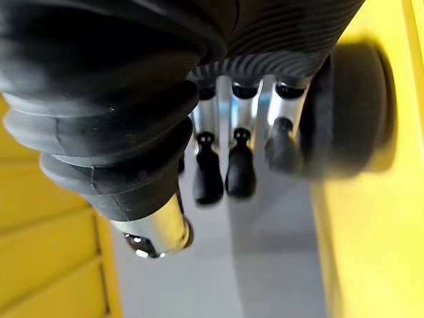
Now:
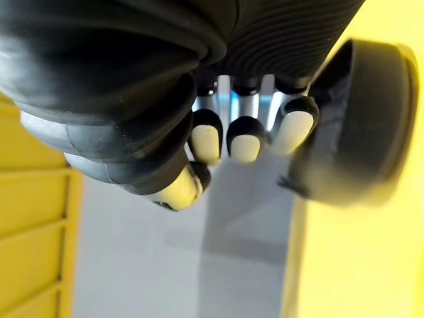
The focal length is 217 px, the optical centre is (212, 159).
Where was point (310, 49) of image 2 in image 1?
on the gripper
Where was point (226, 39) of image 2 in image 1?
on the gripper
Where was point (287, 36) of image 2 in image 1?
on the gripper
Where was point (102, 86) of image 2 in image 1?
on the gripper
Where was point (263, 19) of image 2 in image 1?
on the gripper
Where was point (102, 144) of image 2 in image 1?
on the gripper
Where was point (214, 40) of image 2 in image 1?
on the gripper
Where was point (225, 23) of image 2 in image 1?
on the gripper
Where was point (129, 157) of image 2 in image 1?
on the gripper
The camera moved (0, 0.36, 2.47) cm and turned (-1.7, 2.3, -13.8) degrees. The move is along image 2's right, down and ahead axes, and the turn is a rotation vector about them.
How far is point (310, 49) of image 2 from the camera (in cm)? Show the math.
In image 1: it moves with the camera, so can't triangulate
Estimated depth ≈ 7.5 cm
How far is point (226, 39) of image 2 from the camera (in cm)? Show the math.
In image 1: it moves with the camera, so can't triangulate
Estimated depth ≈ 6.7 cm
